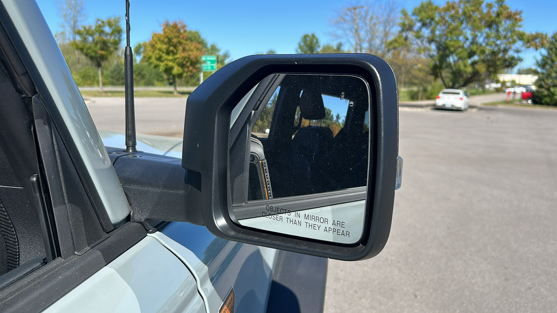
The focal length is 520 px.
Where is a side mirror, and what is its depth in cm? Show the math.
Pixel: (297, 152)
Edge pixels: (185, 115), (398, 184)
Span in the image = √((398 − 185)² + (184 − 115)²) = 224 px
True span ≈ 26.2 cm
Distance = focal length × true span / span in the image = 520 × 26.2 / 224 = 60.8 cm
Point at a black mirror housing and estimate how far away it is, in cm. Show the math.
Pixel: (217, 147)
Edge pixels: (185, 127), (395, 165)
Span in the image = √((395 − 185)² + (165 − 127)²) = 213 px
True span ≈ 24.1 cm
Distance = focal length × true span / span in the image = 520 × 24.1 / 213 = 58.8 cm
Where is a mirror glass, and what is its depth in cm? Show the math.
Pixel: (303, 156)
Edge pixels: (295, 234), (310, 75)
Span in the image = √((310 − 295)² + (234 − 75)²) = 160 px
True span ≈ 19.1 cm
Distance = focal length × true span / span in the image = 520 × 19.1 / 160 = 62.1 cm
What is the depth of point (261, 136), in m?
0.648
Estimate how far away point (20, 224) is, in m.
0.657
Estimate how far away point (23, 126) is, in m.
0.578
